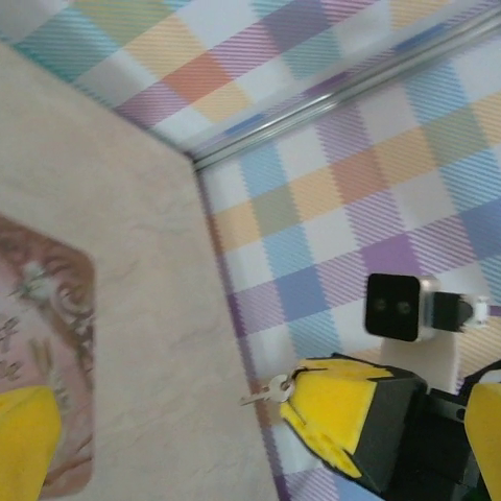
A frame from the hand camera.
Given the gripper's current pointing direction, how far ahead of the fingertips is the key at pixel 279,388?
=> Approximately 3.2 inches.
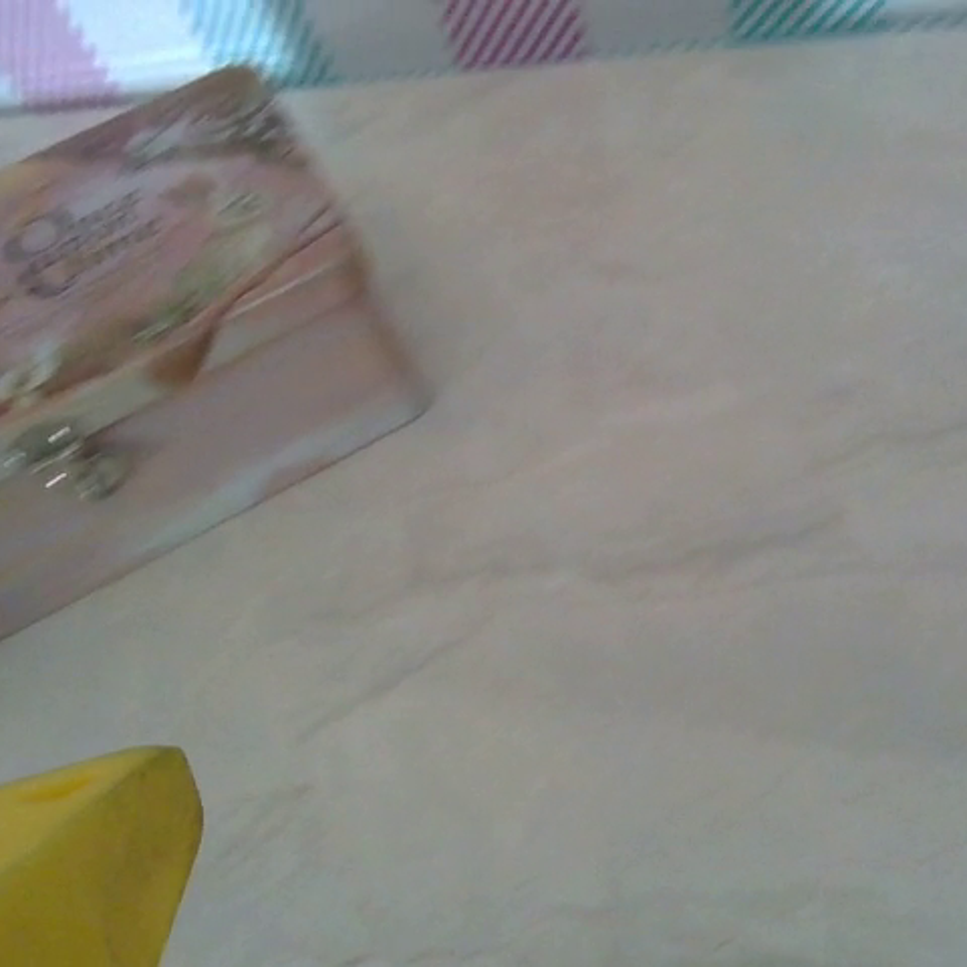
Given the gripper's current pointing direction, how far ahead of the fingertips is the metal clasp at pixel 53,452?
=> Approximately 6.7 inches.
